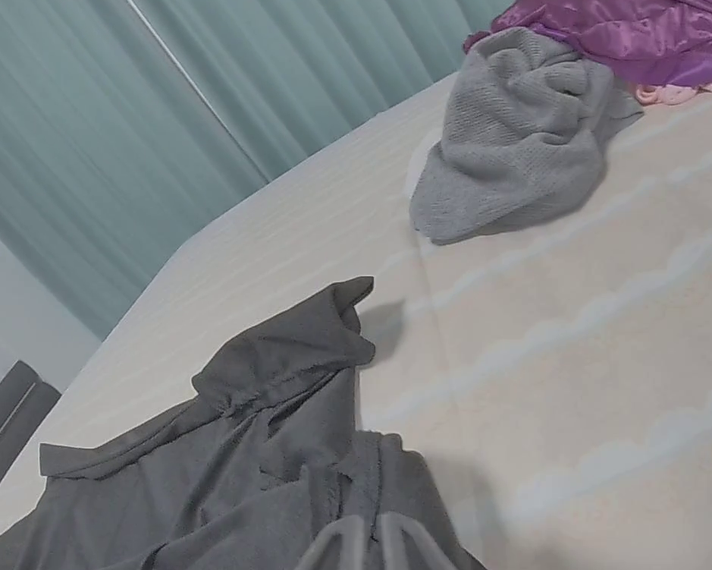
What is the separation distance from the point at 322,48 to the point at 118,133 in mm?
977

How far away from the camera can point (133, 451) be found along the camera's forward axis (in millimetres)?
328

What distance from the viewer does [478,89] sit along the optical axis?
0.911 feet

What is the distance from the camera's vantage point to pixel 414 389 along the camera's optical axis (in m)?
0.214

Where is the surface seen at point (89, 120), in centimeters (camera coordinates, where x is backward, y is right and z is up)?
(-151.9, -120.0, 76.2)

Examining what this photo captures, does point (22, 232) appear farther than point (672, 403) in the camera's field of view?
Yes

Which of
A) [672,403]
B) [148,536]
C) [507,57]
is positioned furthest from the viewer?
[507,57]

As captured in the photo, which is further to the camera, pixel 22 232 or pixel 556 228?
pixel 22 232

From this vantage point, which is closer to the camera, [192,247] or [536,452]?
[536,452]

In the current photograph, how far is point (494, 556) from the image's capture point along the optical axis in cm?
12.2

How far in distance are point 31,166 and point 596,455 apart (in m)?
2.437

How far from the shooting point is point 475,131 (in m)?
0.289

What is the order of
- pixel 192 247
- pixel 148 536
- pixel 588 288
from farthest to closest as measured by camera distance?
pixel 192 247
pixel 148 536
pixel 588 288

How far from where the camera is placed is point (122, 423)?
43.2cm

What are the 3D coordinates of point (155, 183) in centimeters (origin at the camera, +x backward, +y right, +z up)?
(-168.2, -91.9, 47.7)

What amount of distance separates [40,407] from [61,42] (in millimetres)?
1881

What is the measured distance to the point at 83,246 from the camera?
1916mm

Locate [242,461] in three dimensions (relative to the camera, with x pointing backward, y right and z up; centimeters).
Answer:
(-24.7, -7.8, -11.9)

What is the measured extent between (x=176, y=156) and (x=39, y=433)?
49.91 inches

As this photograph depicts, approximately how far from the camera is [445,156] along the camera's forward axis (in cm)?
30.7

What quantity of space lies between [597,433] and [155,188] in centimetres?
193.8

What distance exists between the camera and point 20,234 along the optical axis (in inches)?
74.52

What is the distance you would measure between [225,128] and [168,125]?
26.1cm
